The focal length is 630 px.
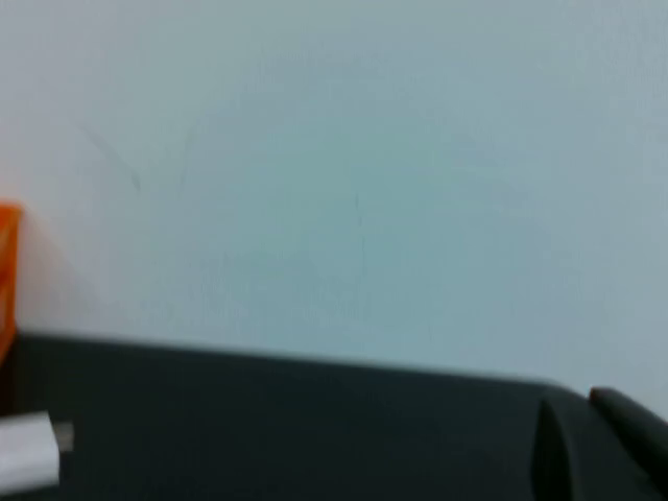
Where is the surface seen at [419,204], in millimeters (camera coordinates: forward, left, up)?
(554, -76, 53)

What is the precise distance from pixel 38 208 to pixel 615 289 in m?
0.528

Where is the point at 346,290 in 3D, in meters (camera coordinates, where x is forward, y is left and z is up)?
(0.588, -0.013, -0.025)

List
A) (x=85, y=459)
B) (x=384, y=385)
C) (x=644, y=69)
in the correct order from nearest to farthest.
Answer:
(x=85, y=459) → (x=644, y=69) → (x=384, y=385)

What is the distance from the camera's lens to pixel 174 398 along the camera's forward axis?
1.798 feet

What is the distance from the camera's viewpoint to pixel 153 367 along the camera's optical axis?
580 millimetres

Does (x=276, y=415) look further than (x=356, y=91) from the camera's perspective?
Yes

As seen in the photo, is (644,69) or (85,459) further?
(644,69)

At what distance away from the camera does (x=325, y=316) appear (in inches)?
23.62

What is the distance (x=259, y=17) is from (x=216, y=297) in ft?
0.807

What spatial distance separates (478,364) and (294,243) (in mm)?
234

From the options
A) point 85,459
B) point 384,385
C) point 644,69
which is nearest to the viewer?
point 85,459

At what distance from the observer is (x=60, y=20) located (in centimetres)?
46.0

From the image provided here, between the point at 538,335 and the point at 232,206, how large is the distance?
0.328 meters

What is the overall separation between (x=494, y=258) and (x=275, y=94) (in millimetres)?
250

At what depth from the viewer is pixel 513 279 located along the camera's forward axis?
0.600 m

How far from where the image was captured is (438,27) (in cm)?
48.7

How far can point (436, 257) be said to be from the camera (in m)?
0.581

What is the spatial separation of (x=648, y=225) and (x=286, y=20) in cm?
37.4

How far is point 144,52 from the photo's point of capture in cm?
47.6

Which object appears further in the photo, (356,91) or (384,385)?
(384,385)

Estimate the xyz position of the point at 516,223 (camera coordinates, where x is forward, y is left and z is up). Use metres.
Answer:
(0.573, -0.166, 0.037)

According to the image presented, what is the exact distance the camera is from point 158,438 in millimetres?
499
